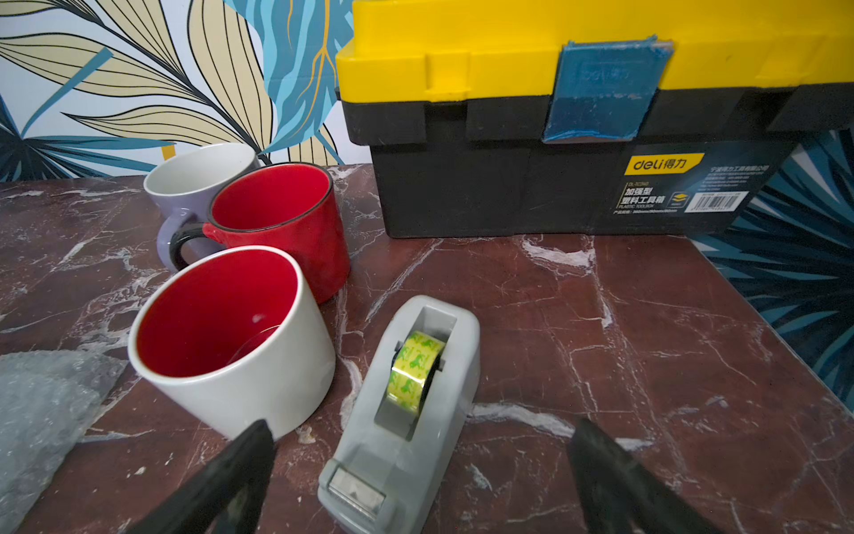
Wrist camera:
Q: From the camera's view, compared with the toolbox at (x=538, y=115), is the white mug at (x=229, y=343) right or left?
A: left
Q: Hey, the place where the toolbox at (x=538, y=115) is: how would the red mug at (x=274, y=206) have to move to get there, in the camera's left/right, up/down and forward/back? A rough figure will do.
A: 8 in right / 2 in up / 2 in back
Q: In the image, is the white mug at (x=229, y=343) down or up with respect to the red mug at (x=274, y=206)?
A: down
